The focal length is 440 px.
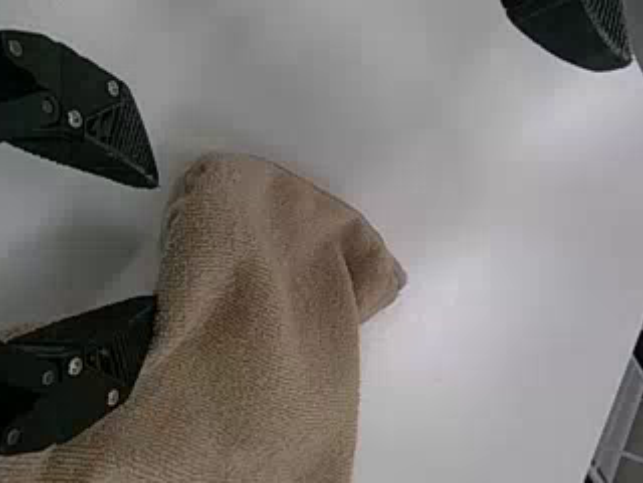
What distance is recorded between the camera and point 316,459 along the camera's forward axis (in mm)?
233

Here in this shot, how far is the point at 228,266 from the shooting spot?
0.689 ft

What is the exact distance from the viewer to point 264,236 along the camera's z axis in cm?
22.8

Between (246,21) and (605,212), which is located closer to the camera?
(246,21)

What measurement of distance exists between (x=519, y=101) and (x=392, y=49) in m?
0.143

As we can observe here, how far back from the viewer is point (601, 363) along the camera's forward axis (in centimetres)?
42.0

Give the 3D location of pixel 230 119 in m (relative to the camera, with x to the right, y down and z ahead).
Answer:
(-0.052, -0.069, 0.245)

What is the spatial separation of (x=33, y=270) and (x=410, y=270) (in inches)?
8.79

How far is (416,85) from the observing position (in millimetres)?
321

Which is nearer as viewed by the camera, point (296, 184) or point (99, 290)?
point (99, 290)

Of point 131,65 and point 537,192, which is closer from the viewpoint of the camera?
point 131,65

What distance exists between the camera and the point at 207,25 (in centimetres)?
24.0

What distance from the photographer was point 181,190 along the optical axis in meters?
0.221

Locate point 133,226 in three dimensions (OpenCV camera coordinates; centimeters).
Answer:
(-9.4, -0.8, 21.6)

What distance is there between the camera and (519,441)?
1.152 ft

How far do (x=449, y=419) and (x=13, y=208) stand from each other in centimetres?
29.7

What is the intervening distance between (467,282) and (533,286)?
8.2cm
